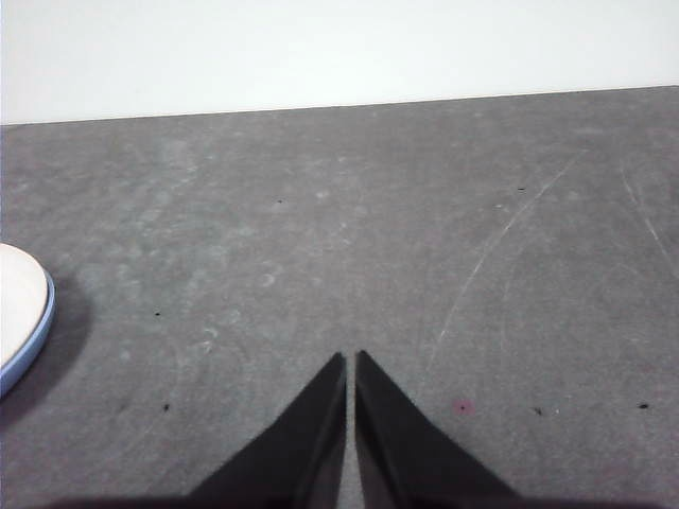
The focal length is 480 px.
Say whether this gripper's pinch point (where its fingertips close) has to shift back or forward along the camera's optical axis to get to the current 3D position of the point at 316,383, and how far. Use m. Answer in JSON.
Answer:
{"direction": "back", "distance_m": 0.021}

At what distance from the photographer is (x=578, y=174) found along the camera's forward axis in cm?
46.6

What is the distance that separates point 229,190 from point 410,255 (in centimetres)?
21.3

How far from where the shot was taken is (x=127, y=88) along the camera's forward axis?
669 millimetres

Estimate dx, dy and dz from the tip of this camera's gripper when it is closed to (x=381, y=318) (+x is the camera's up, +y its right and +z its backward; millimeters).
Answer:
(-13, 21, -187)

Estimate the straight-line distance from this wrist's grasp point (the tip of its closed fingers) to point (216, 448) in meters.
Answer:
0.148

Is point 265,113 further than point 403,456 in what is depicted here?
Yes

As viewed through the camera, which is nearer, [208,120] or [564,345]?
[564,345]

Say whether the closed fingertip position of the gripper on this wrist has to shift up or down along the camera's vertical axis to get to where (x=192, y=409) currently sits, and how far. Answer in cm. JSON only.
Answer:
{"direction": "down", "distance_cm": 5.5}

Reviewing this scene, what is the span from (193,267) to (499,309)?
22.8 cm

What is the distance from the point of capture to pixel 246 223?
427 mm

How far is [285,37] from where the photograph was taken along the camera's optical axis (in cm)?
63.1

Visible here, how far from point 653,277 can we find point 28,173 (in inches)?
24.82

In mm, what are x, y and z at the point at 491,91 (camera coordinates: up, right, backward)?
(225, 200, -669)

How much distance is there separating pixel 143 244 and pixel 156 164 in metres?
0.181

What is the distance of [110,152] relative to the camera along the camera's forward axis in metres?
0.595

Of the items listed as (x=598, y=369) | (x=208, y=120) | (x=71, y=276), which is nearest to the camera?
(x=598, y=369)

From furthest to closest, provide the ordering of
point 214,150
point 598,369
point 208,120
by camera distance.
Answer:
1. point 208,120
2. point 214,150
3. point 598,369

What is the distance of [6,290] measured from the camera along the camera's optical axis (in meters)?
0.330

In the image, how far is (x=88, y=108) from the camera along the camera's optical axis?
0.685 meters

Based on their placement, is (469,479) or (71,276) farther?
(71,276)

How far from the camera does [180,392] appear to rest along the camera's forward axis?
0.882 feet

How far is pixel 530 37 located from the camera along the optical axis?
0.630 metres

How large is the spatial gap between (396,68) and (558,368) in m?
0.500

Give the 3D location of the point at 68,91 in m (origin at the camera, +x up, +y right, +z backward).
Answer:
(0.226, -0.391, -0.671)

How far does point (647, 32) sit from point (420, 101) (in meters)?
0.303

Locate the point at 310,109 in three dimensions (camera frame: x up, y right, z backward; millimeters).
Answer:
(205, -54, -682)
